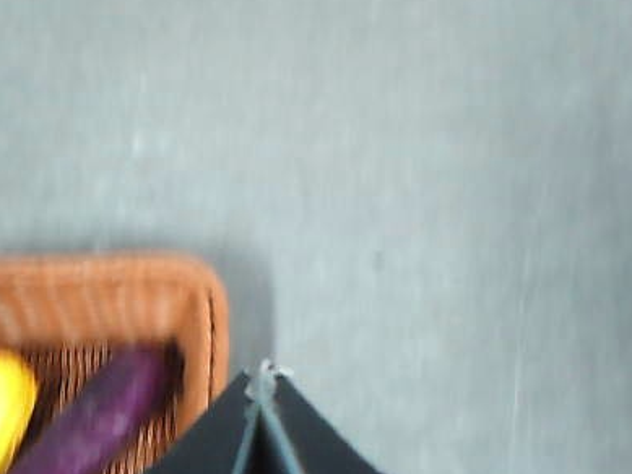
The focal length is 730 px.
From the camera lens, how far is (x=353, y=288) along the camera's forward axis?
0.46 metres

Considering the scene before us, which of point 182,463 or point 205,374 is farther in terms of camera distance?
point 205,374

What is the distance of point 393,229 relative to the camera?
48.1 cm

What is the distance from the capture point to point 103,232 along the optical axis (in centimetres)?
47.6

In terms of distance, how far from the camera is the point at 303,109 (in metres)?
0.52

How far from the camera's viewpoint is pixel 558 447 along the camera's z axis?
0.42 meters

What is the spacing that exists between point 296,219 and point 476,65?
0.18 metres

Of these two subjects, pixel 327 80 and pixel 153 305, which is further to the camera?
pixel 327 80

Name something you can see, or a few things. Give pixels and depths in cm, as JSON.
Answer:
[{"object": "eggplant", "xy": [80, 434], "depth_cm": 36.6}]

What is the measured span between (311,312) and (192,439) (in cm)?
35.8

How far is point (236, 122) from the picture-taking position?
20.39 inches

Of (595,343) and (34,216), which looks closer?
(595,343)

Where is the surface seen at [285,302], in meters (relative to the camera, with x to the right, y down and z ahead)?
(-0.019, 0.041, 0.457)

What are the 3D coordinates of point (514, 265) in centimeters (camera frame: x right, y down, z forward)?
(12.4, 1.8, 47.1)

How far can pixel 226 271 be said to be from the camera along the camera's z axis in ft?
1.53

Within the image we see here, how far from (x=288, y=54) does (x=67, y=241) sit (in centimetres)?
21.2

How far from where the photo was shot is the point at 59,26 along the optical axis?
1.816ft

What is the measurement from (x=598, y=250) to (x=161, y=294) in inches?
10.81
